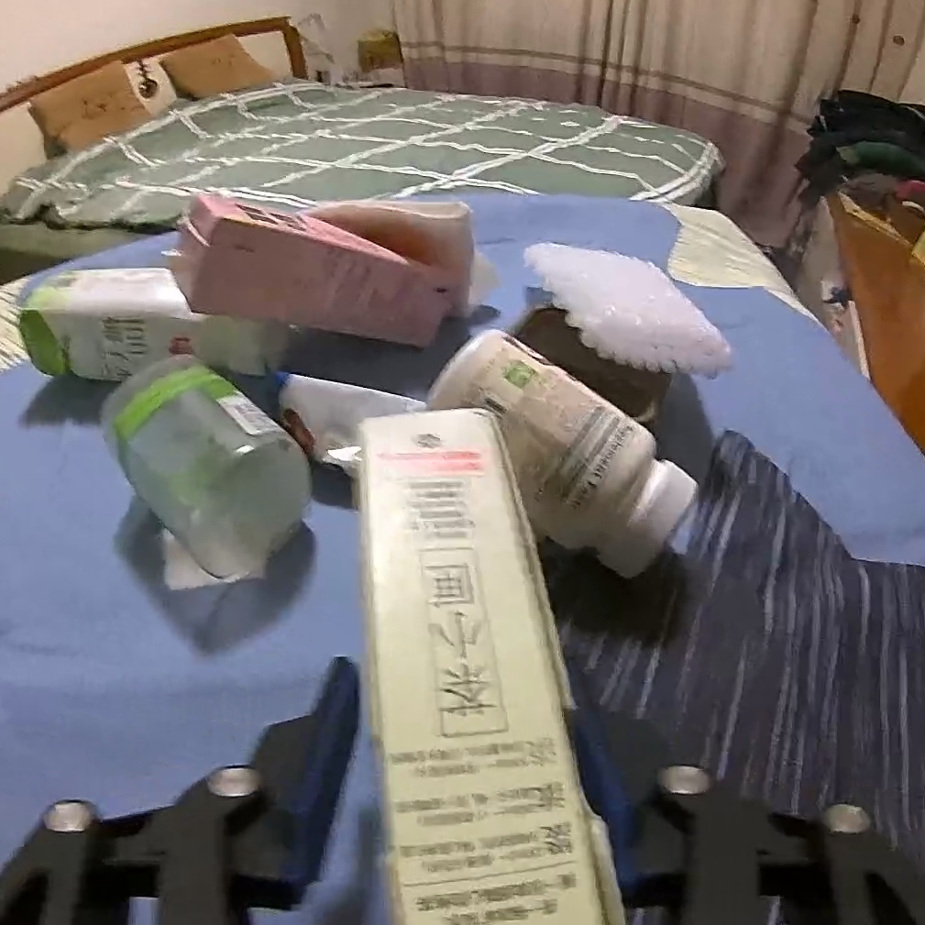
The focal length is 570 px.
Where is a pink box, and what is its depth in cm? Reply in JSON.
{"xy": [318, 279], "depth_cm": 20.7}
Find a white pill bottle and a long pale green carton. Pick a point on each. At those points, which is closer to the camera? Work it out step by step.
White pill bottle: at (570, 453), depth: about 15.8 cm
Long pale green carton: at (479, 696), depth: about 8.8 cm
Comparison: 8.8 < 15.8
Answer: long pale green carton
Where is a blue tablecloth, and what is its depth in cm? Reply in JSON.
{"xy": [25, 668], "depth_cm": 15.7}
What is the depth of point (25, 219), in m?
1.184
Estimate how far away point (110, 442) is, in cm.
17.3
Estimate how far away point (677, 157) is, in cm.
126.4
